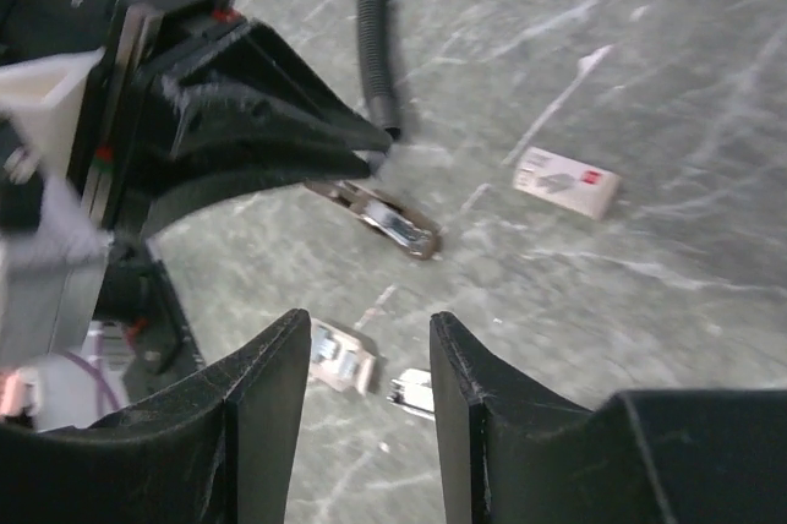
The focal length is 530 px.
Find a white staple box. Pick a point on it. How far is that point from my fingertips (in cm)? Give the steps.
Where the fingertips would meet: pixel (369, 321), depth ≈ 14.9 cm
White staple box: pixel (564, 184), depth ≈ 31.3 cm
Ahead = object depth - fingertip depth = 31.3 - 14.9 = 16.4 cm
Right of the fingertips ≈ 10.9 cm
Down from the fingertips ≈ -6.0 cm
Total distance = √(ahead² + right² + down²) = √(16.4² + 10.9² + (-6.0)²) = 20.6 cm
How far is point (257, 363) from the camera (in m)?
0.10
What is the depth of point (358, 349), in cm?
40.4
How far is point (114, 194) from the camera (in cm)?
17.0
